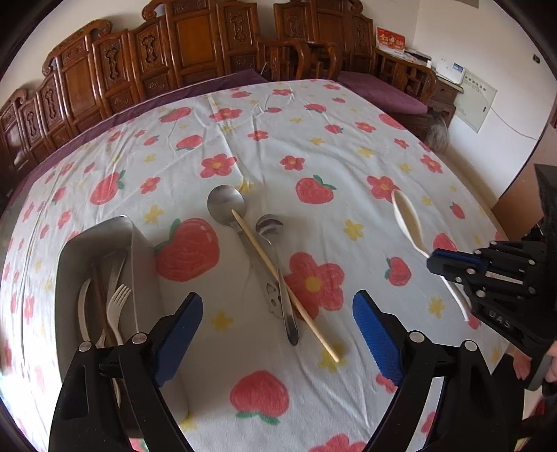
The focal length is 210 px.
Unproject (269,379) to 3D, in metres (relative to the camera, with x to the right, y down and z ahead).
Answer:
(-0.007, 0.122, 0.154)

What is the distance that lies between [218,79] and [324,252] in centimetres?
109.5

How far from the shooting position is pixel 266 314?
18.6 cm

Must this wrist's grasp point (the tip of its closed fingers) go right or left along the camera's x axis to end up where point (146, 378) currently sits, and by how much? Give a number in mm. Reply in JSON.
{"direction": "left", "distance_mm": 44}

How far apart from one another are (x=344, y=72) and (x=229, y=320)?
138.3cm

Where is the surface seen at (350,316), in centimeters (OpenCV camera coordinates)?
(6.8, 7.5, 18.4)

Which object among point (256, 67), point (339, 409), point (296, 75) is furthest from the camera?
point (256, 67)

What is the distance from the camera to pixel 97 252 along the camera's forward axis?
0.637 ft

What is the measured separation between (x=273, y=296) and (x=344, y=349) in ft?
0.28

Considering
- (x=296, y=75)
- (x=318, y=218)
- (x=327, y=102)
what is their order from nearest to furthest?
(x=318, y=218), (x=327, y=102), (x=296, y=75)

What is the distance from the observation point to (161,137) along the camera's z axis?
35.1 centimetres

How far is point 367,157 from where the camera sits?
31.3 cm

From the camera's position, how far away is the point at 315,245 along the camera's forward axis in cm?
22.5

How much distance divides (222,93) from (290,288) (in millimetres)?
532

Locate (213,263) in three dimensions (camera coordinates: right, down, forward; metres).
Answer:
(-0.067, 0.027, 0.212)

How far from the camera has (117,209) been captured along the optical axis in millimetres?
251

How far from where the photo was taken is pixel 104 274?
195 mm

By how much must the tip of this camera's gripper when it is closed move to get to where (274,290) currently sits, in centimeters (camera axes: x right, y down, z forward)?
(-0.4, 1.7, 6.9)

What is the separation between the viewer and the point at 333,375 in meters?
0.15

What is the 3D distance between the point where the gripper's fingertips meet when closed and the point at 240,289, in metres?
0.08

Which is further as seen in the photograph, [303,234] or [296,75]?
[296,75]

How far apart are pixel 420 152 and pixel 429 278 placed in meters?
0.29

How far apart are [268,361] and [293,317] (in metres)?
0.05

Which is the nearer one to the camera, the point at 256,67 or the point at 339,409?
the point at 339,409

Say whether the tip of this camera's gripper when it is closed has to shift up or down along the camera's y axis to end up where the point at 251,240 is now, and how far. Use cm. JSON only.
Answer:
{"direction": "up", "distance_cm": 3.1}

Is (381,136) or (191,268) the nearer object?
(191,268)

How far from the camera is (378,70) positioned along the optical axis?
1006 mm
